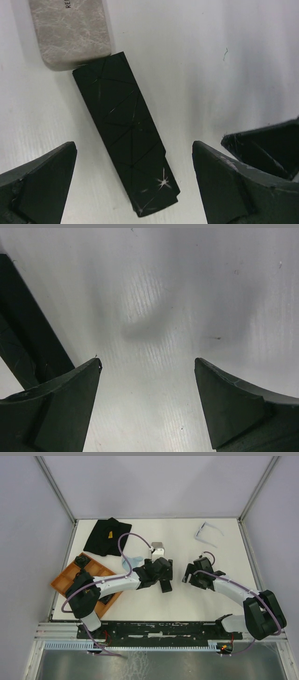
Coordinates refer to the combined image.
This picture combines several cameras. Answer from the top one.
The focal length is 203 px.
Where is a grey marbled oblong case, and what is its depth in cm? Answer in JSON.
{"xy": [71, 33], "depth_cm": 18.5}
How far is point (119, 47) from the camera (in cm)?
22.7
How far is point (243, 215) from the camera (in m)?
0.079
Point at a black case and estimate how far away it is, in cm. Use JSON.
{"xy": [123, 136], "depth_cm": 19.7}
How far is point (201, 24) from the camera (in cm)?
24.7
